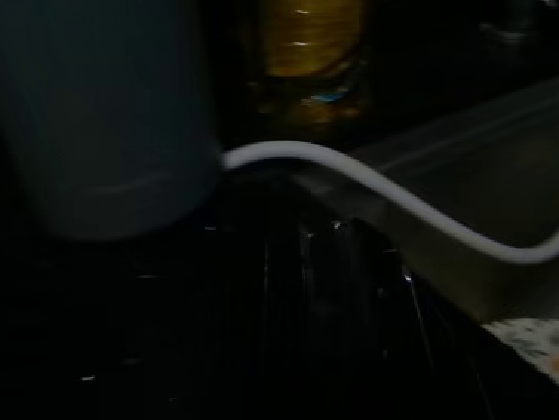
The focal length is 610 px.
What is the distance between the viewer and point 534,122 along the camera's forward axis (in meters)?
0.444

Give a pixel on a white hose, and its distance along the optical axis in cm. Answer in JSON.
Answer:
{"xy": [447, 224], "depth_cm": 36.9}

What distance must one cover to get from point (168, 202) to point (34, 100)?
80 mm

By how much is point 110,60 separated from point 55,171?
0.060 metres

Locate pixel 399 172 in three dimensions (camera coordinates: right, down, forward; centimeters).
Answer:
(7.9, -2.4, 39.4)

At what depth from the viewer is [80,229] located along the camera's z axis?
0.954ft

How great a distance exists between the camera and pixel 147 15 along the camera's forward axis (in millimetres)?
248

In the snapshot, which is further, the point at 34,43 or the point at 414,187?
the point at 414,187

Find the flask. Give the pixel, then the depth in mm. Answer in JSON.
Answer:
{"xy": [70, 25], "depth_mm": 233}

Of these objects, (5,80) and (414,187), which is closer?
(5,80)

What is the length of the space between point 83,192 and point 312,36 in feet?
0.606

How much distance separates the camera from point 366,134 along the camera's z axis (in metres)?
0.396

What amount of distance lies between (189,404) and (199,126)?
0.139 meters

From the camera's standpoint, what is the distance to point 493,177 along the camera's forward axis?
0.439 meters

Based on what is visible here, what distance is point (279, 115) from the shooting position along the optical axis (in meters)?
0.396

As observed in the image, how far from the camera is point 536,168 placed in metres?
0.460

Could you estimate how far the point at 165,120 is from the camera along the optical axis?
0.910ft

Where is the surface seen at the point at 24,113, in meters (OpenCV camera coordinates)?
(-0.111, -0.042, 0.255)

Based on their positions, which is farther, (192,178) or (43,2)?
(192,178)
